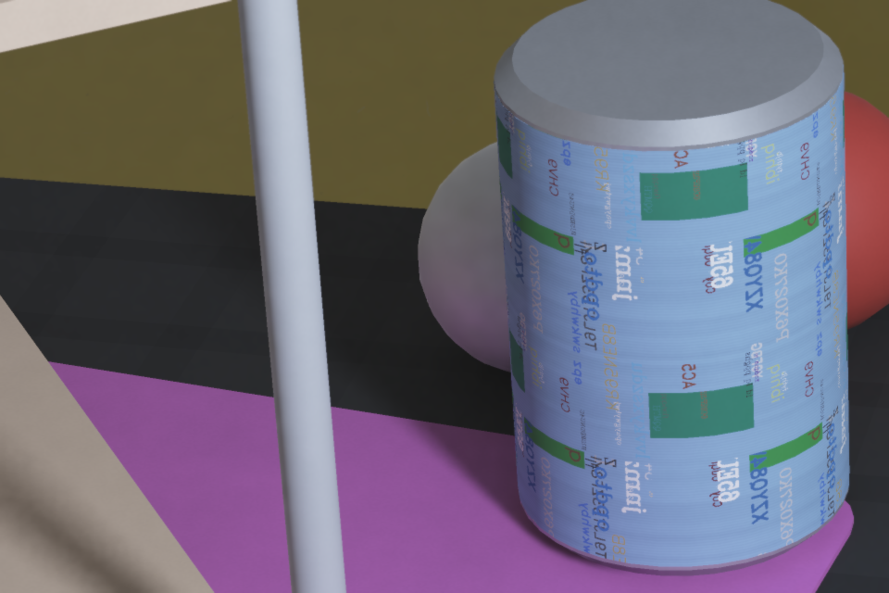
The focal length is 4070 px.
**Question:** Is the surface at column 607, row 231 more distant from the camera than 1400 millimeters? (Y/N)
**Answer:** N.

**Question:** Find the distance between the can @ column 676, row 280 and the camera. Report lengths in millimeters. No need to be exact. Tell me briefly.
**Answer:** Somewhere near 845 millimeters.

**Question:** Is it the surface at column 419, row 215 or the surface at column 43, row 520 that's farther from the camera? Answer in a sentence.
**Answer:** The surface at column 419, row 215, it's more distant.

